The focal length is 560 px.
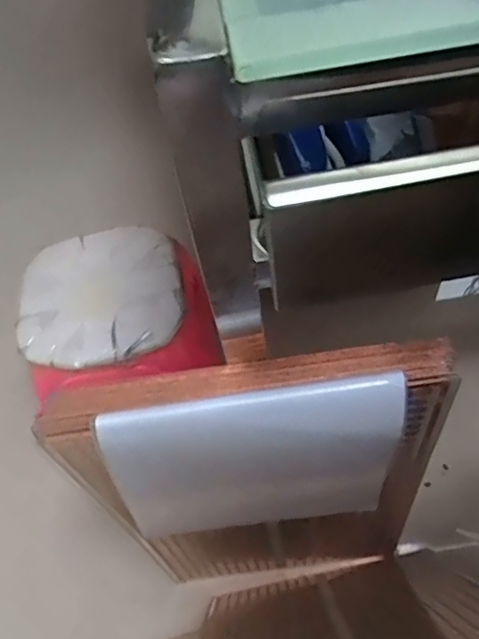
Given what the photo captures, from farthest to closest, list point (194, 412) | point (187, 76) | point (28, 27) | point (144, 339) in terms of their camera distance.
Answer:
point (28, 27) → point (144, 339) → point (194, 412) → point (187, 76)

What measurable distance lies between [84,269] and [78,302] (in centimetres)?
5.5

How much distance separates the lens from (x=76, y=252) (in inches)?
31.80

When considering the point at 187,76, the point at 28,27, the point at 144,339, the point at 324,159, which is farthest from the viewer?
the point at 28,27

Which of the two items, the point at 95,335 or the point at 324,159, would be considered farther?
the point at 95,335

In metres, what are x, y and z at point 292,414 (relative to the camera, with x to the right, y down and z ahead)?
(0.036, 0.064, 0.391)

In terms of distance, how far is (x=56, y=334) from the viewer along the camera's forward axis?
750mm

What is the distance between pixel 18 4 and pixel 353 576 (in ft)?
4.948

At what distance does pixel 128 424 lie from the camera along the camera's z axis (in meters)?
0.394

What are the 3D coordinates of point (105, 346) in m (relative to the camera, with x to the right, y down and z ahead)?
(-0.173, 0.034, 0.737)

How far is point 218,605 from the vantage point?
761 millimetres

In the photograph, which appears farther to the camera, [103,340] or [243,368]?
[103,340]

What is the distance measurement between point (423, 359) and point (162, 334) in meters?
0.409

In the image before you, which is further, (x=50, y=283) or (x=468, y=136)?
(x=50, y=283)

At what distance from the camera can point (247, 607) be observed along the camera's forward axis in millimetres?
751

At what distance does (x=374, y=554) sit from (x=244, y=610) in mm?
199

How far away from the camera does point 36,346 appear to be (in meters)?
0.749

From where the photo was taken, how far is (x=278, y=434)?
0.404 m

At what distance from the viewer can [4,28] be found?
1466mm

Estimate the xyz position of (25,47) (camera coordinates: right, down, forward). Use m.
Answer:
(-0.587, -0.744, 1.503)

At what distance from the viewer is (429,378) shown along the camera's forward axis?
396mm

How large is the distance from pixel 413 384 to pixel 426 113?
197 millimetres

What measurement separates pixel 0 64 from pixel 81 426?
1491 mm
